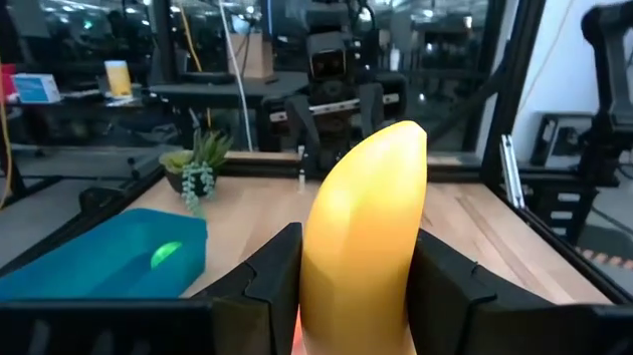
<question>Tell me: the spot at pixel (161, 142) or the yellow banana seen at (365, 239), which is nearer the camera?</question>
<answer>the yellow banana seen at (365, 239)</answer>
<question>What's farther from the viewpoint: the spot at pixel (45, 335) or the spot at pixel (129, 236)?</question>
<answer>the spot at pixel (129, 236)</answer>
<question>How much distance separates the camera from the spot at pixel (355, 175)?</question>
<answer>roughly 79mm</answer>
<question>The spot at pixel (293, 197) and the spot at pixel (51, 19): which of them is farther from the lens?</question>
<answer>the spot at pixel (51, 19)</answer>
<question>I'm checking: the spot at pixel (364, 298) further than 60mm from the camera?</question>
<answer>yep</answer>
